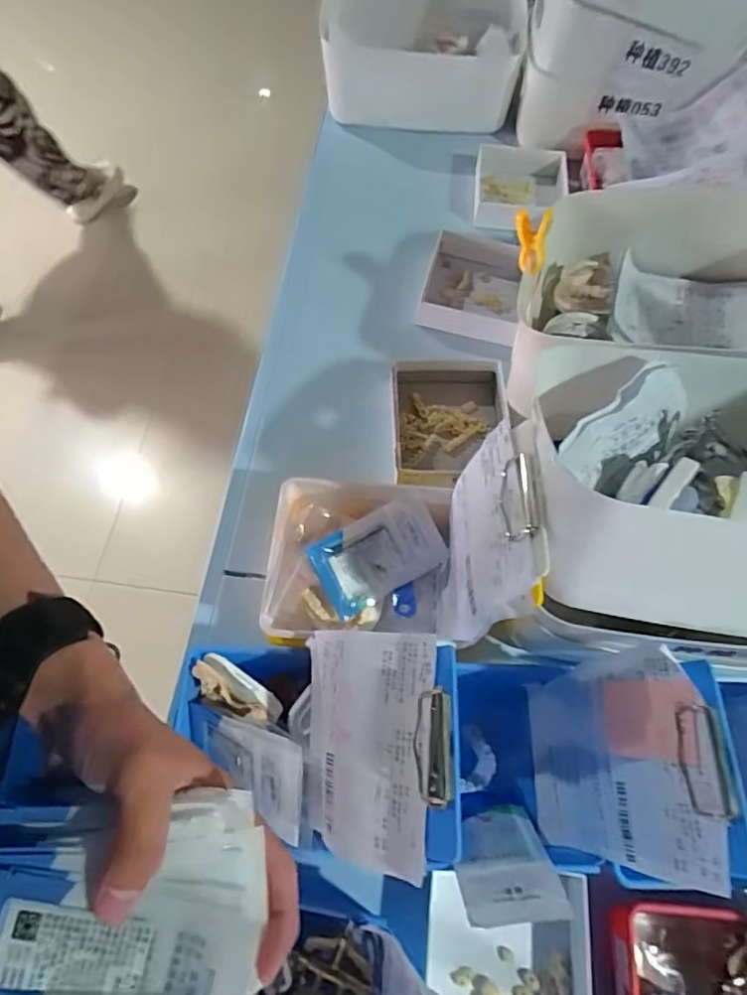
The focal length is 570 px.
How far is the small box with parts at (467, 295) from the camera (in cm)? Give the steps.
Edges: (485, 239), (464, 338)
Real size ~ 12.6 cm
Apparent size = sqrt((485 - 464)**2 + (338 - 239)**2) = 101 px
Depth = focal length * real size / apparent size = 570 * 12.6 / 101 = 71.1 cm
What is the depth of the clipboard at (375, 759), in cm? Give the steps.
Edges: (386, 632), (386, 876)
Real size ~ 17.0 cm
Apparent size = 876 - 632 = 244 px
Depth = focal length * real size / apparent size = 570 * 17.0 / 244 = 39.7 cm
